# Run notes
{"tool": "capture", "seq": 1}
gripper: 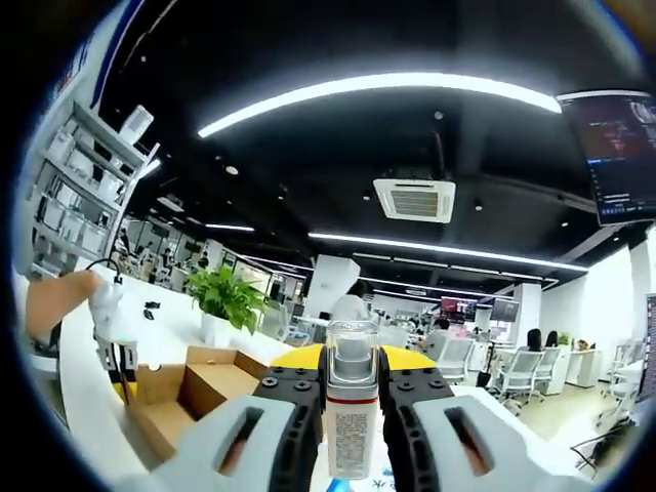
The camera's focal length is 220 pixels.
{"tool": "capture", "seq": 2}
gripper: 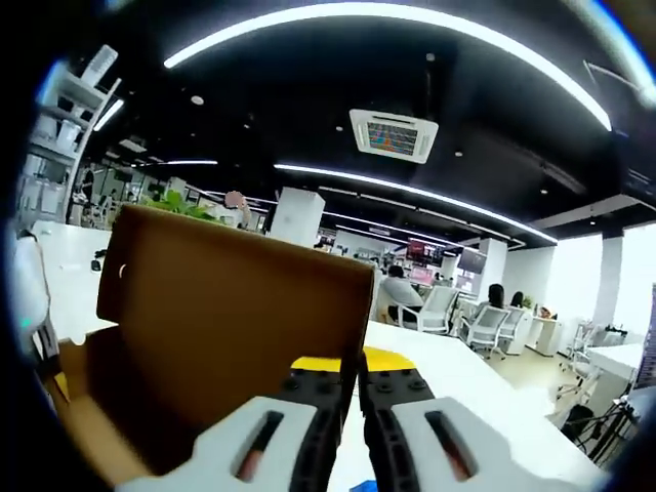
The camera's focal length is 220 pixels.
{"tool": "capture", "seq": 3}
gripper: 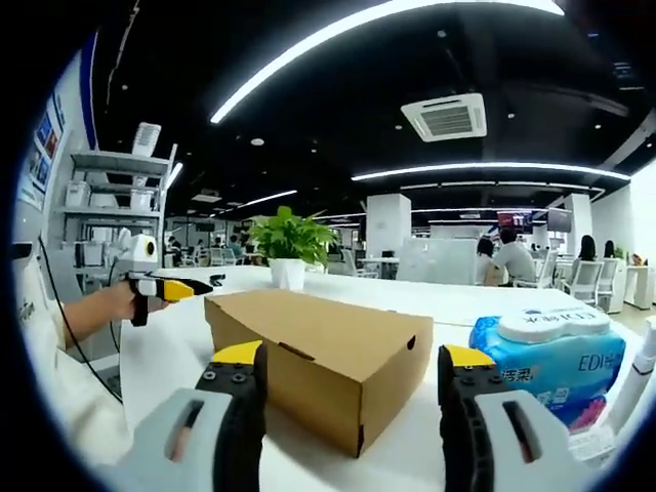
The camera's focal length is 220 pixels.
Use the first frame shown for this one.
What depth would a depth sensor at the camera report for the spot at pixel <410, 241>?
3.98 m or so.

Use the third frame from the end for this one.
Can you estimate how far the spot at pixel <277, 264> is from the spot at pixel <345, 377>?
roughly 5.06 m

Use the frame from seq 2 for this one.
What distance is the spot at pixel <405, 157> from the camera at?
It's about 2.59 m away.

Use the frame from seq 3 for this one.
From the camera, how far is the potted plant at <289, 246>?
0.80 m, roughly.

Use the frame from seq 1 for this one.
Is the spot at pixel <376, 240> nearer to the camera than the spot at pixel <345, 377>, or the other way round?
Should be the spot at pixel <345, 377>.

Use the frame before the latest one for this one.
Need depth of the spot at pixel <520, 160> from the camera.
It's about 2.00 m away.

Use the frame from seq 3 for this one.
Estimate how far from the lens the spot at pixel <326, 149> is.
It's roughly 3.29 m from the lens.

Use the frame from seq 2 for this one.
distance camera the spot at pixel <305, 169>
3.94 m or so.

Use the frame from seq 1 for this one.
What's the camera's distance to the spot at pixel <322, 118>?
1.95 m or so.

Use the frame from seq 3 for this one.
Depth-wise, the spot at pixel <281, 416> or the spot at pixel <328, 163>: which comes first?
The spot at pixel <281, 416>, by the look of it.

